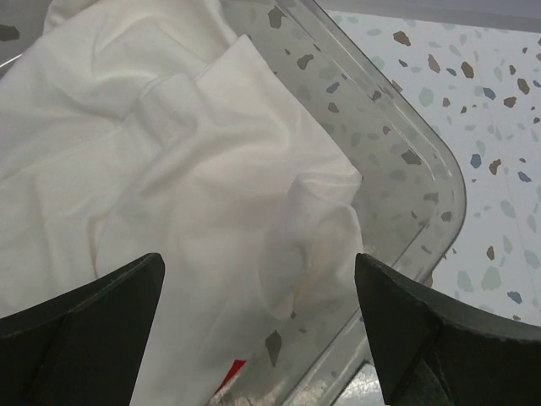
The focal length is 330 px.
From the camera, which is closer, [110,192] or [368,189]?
[110,192]

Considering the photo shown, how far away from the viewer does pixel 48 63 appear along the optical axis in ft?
0.680

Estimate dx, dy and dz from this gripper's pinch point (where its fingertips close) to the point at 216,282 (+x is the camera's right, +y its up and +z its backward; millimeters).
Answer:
(-27, -22, -50)

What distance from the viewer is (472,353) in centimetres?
6.2

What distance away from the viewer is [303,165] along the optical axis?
209mm

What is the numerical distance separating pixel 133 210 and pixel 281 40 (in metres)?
0.198

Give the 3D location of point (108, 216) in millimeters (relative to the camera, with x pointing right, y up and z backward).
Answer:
(-99, -7, -194)

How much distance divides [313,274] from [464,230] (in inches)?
7.45

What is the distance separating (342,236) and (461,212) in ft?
0.242

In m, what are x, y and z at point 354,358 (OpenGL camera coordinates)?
(0.038, -0.073, -0.156)

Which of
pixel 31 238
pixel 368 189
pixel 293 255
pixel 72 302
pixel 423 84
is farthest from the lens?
pixel 423 84

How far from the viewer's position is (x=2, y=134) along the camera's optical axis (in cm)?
19.3

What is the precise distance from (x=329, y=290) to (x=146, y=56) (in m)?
0.188

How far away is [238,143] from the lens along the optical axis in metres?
0.199

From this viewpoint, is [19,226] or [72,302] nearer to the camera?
[72,302]

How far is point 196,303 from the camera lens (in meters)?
0.194

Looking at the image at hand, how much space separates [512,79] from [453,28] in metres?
0.084

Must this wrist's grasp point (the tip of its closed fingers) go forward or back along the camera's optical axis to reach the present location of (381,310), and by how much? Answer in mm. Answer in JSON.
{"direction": "back", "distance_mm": 36}

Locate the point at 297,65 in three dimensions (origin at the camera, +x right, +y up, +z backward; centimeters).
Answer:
(1.8, 12.2, -28.5)

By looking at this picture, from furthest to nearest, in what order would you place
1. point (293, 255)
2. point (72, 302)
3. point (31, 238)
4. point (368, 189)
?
point (368, 189)
point (31, 238)
point (293, 255)
point (72, 302)

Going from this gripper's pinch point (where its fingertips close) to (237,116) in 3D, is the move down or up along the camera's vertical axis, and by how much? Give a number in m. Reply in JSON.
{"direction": "up", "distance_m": 0.079}

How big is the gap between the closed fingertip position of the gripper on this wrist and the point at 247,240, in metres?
0.057

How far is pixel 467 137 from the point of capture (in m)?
0.314

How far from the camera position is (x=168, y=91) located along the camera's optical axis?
0.184m

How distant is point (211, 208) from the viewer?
200mm

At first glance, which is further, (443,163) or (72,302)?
(443,163)

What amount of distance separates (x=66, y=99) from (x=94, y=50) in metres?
0.039
